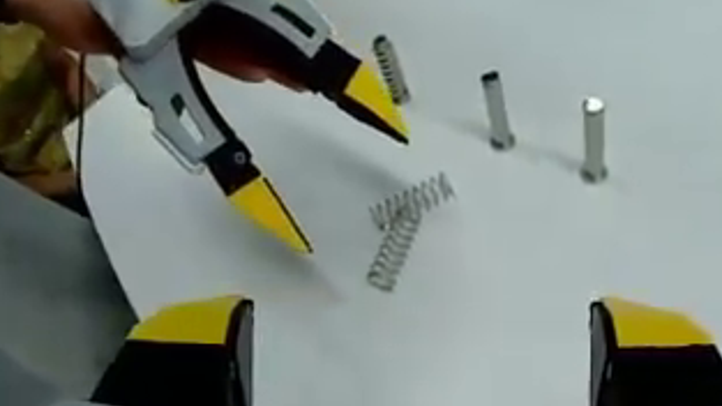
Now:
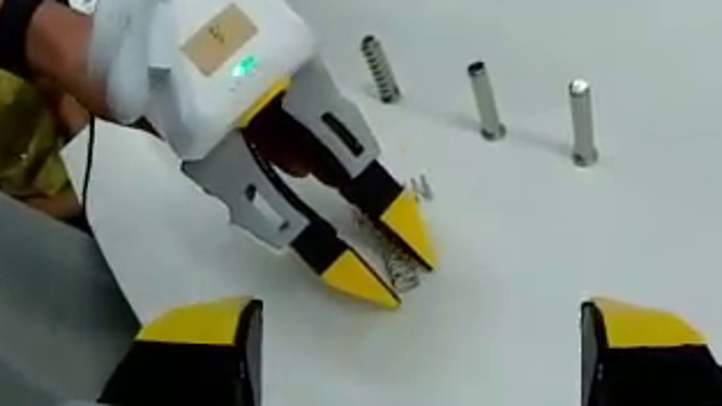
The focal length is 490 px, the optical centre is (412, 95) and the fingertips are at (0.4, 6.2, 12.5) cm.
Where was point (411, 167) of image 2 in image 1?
[419, 169]
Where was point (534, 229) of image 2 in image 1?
[538, 243]
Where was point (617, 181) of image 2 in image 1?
[624, 196]
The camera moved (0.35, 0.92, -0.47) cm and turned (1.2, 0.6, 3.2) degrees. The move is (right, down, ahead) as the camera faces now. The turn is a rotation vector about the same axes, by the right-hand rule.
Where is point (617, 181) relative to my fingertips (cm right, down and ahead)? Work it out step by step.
In image 1: (624, 196)
Lens distortion: too large to triangulate
Estimated depth ≈ 27.2 cm
Right of the camera ≈ 12.2 cm
Down from the camera ≈ 5.1 cm
Offset = (right, down, depth) - fingertips = (12.2, 5.1, 27.2) - (0.4, 6.2, 12.5) = (11.8, -1.1, 14.7) cm
Between the fingers? no
